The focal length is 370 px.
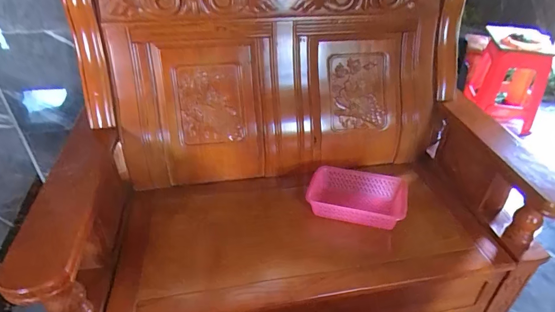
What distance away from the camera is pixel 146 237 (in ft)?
3.57

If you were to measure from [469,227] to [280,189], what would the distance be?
624mm

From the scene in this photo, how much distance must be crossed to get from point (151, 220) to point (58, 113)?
564 millimetres

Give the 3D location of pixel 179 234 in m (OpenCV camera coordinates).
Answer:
(-0.288, 0.230, 1.089)

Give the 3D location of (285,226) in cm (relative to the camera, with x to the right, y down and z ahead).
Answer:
(2.4, 21.6, 112.6)

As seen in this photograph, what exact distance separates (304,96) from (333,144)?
20.7cm

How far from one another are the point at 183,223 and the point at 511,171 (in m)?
0.99

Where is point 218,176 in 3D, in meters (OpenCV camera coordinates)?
(-0.198, 0.070, 1.239)

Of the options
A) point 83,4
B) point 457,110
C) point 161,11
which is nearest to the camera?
point 161,11

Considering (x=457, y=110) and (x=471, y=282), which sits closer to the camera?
(x=471, y=282)

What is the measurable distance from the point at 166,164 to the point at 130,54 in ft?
1.17

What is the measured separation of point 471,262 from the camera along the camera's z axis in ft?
3.34

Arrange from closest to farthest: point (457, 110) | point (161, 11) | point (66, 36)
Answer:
point (161, 11), point (66, 36), point (457, 110)

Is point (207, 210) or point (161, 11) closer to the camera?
point (161, 11)

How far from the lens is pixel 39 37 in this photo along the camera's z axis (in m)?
1.20

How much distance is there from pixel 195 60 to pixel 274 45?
236mm

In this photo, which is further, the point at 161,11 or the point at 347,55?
the point at 347,55

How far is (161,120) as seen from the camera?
115.6cm

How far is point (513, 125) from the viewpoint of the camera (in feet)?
7.16

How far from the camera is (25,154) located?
1771 mm

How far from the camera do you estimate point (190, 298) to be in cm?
91.9

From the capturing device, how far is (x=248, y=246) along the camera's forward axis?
1.06m

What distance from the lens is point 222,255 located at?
1035 mm
